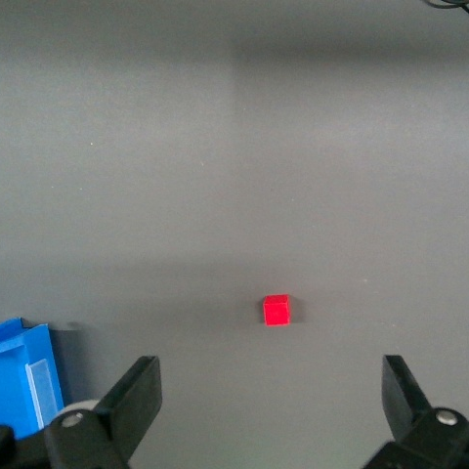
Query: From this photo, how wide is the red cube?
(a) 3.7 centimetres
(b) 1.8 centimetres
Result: a
